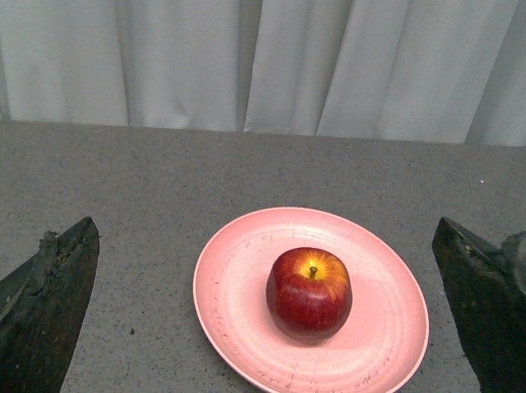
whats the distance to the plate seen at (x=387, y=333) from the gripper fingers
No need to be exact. 352 mm
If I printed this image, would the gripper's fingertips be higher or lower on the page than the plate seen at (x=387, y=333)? higher
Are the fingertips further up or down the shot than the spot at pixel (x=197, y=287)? up
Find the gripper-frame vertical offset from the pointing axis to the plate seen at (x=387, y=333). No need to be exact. 272 mm down
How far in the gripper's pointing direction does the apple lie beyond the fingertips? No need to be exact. 156 mm
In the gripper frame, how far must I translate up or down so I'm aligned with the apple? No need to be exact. 200 mm down
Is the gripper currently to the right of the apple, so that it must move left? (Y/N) N
